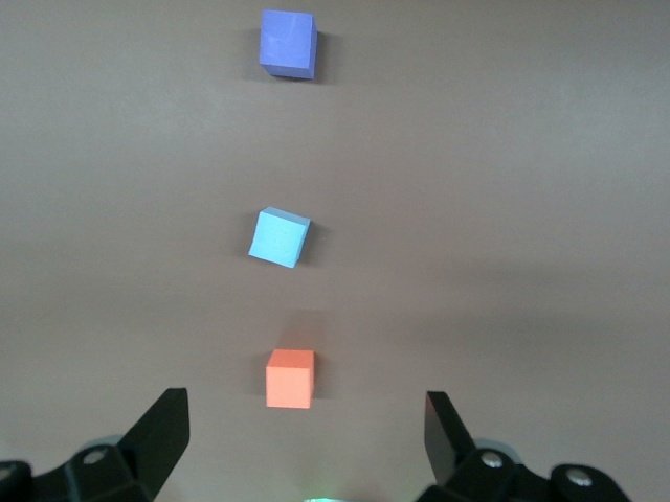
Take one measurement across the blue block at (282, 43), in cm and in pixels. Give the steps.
Real size ≈ 6.5 cm
Edge pixels: (259, 42), (315, 46)
Size in the image = √((315 − 259)² + (46 − 42)²) = 56 px
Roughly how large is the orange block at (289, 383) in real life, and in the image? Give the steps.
Real size ≈ 8.3 cm
Edge pixels: (288, 406), (291, 349)
Size in the image = √((291 − 288)² + (406 − 349)²) = 57 px
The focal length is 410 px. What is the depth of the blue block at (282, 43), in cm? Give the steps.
Depth = focal length × real size / size in the image = 410 × 6.5 / 56 = 47.6 cm
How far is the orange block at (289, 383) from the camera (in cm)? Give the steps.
Depth = focal length × real size / size in the image = 410 × 8.3 / 57 = 59.7 cm
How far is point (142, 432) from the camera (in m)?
0.119
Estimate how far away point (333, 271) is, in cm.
59.4
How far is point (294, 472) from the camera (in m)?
0.673
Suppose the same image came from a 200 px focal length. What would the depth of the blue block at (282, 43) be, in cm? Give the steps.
Depth = focal length × real size / size in the image = 200 × 6.5 / 56 = 23.2 cm
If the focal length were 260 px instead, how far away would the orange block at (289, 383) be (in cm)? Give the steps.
Depth = focal length × real size / size in the image = 260 × 8.3 / 57 = 37.9 cm
